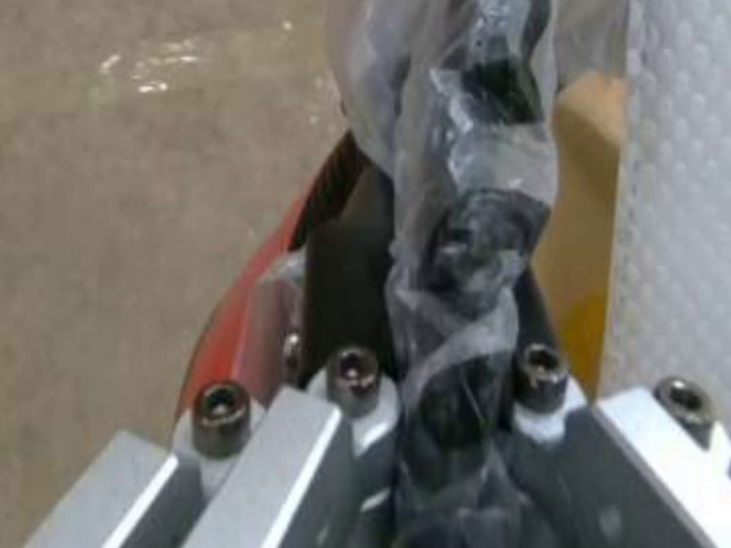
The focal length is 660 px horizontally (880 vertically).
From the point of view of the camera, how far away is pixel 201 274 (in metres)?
0.526

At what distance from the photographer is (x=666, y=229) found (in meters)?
0.117

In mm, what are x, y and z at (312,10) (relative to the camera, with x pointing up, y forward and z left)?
(198, 650, 53)

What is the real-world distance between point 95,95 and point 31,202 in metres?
0.088

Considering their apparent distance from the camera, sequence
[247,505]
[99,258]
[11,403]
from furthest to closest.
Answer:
[99,258] → [11,403] → [247,505]

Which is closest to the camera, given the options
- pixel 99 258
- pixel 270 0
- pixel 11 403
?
pixel 11 403

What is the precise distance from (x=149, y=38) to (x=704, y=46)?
1.780ft

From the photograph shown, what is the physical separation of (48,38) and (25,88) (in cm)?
4.2

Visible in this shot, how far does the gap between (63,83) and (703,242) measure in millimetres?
526

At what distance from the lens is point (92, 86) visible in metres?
0.538

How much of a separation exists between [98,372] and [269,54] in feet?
0.886

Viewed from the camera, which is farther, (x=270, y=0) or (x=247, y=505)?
(x=270, y=0)

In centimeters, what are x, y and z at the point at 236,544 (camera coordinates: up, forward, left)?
(-2.1, 6.9, 1.3)

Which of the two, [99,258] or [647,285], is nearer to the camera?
[647,285]

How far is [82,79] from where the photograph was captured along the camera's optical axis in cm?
53.6

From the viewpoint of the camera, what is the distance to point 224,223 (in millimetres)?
547

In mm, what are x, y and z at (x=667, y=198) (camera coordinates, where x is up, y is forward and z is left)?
(10, 115, -52)

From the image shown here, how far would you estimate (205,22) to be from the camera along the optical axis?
0.599 m

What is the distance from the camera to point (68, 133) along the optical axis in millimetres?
518

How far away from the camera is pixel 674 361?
0.127 metres

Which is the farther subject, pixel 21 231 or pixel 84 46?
pixel 84 46

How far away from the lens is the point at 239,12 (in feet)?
2.020

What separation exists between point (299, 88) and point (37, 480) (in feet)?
1.087
